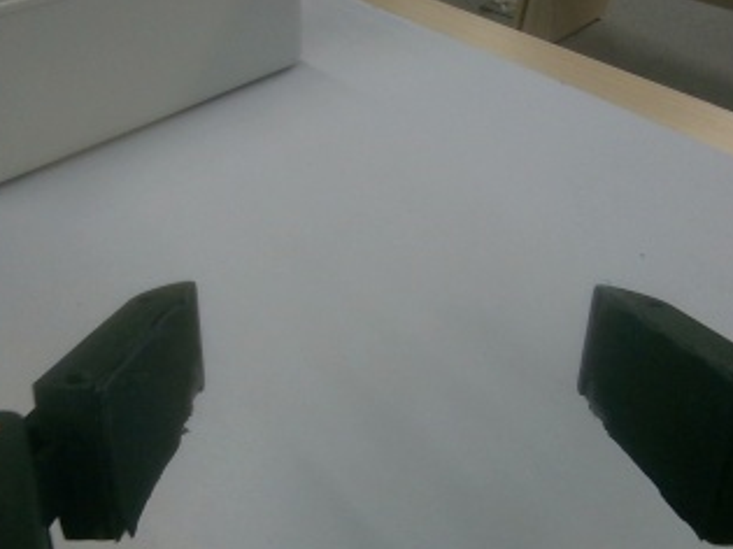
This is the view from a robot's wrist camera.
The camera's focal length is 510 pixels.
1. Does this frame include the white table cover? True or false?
true
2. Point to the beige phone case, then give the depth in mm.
beige phone case not found
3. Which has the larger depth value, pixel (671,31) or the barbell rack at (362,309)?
no barbell rack in view
